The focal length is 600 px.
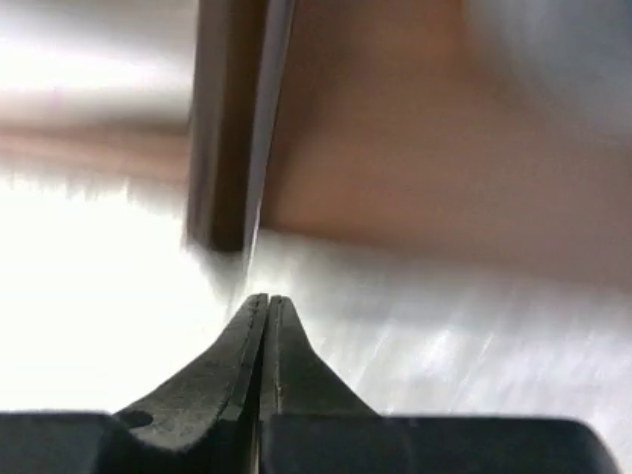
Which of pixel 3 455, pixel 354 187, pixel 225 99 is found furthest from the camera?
pixel 354 187

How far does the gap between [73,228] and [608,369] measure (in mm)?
171

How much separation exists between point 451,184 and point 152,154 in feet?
0.278

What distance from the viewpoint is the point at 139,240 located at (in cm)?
17.1

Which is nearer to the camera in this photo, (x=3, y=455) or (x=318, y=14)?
(x=3, y=455)

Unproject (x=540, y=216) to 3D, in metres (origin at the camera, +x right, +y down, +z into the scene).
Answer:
(0.065, -0.006, 0.177)

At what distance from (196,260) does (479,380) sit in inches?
3.80

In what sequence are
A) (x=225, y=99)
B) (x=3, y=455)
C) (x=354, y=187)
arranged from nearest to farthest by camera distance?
(x=3, y=455), (x=225, y=99), (x=354, y=187)

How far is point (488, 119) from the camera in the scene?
0.166 m

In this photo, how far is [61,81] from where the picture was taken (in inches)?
6.16

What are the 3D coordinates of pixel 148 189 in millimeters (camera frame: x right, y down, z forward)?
(-48, -14, 167)

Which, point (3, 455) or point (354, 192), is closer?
point (3, 455)

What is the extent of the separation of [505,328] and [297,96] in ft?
0.314

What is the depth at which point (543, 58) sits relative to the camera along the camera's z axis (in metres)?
0.159

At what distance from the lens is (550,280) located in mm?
183

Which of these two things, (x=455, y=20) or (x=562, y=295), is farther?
(x=562, y=295)

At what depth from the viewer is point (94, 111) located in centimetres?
16.0

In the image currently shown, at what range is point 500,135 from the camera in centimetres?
16.8

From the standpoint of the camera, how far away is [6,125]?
6.26 inches

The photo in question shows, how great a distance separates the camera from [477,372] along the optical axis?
19.1 cm

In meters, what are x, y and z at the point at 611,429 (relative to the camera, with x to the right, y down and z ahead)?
(0.097, 0.063, 0.200)

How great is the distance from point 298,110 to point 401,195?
0.126 ft

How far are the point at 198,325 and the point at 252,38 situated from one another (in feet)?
0.284
